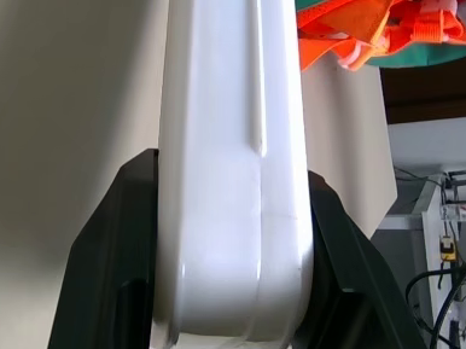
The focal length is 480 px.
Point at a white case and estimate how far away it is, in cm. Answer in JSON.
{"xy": [236, 220], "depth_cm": 9.0}
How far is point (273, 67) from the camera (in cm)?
10.4
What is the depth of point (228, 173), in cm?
9.3
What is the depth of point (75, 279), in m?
0.080
